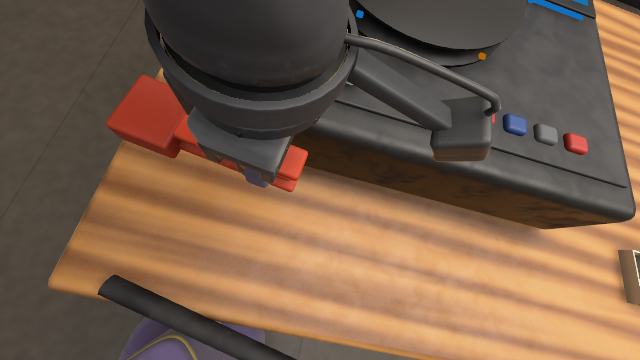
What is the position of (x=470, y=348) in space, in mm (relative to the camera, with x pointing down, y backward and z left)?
(244, -359, -218)

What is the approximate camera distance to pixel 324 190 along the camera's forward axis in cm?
38.8

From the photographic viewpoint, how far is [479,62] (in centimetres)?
33.8

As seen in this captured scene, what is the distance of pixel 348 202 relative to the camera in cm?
38.9

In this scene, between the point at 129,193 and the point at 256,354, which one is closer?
the point at 256,354

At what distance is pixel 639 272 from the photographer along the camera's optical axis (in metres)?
0.445

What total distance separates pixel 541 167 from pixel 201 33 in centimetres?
40.0

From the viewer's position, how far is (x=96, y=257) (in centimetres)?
30.8

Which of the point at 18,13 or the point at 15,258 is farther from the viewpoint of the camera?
the point at 18,13

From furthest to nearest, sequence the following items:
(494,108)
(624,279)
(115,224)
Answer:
(624,279)
(115,224)
(494,108)

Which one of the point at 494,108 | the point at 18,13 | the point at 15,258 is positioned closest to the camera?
the point at 494,108

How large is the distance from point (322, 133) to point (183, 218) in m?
0.225

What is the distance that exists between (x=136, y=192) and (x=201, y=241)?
4.40 inches

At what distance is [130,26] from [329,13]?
168.1 cm

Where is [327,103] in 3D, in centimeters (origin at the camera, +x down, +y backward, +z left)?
(-2.7, -8.8, -0.3)

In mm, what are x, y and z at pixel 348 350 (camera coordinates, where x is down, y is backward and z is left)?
(689, -1001, -115)

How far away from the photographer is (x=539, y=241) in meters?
0.432

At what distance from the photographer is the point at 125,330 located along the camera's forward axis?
2.917 feet

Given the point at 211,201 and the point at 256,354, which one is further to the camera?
the point at 211,201

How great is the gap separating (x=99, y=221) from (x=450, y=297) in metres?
0.502

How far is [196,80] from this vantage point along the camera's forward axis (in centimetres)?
7.7

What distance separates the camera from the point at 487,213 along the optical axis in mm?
405

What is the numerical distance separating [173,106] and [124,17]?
1569mm
